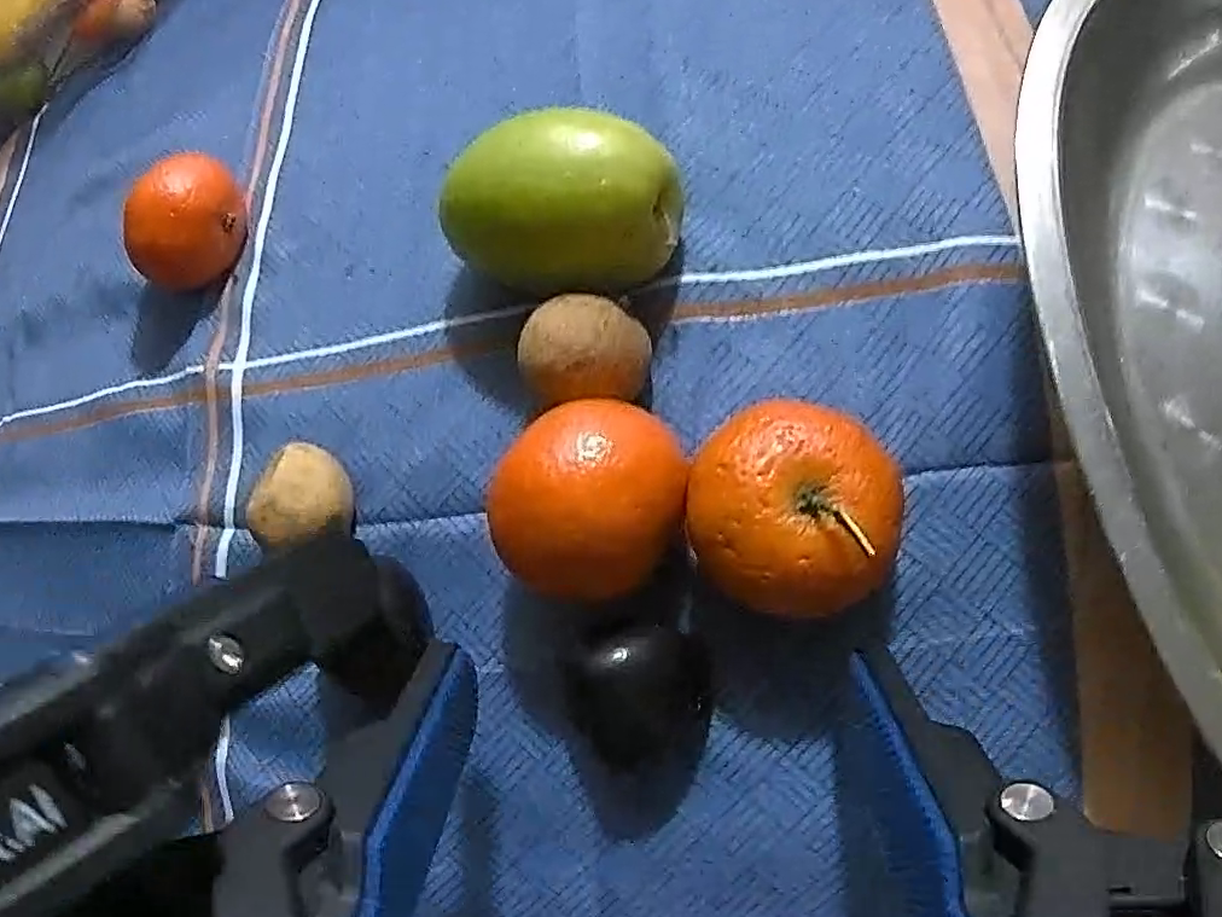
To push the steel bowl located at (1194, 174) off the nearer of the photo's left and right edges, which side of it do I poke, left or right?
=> left
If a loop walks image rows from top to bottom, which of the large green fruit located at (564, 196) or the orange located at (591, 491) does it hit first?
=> the large green fruit
